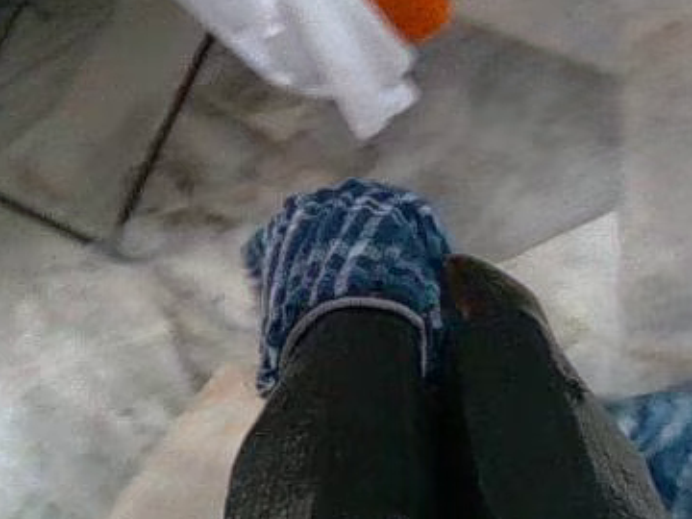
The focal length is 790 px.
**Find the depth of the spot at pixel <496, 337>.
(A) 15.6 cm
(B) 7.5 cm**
B

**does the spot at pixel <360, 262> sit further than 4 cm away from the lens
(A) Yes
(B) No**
A

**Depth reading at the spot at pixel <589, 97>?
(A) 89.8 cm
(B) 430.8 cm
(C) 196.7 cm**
A

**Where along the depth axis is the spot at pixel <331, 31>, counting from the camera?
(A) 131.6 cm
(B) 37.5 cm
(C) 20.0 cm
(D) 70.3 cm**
D

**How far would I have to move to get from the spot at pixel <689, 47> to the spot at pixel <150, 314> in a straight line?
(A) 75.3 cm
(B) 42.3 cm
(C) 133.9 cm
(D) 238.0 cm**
A

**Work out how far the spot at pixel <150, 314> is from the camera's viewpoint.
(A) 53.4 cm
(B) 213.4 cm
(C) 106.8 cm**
C

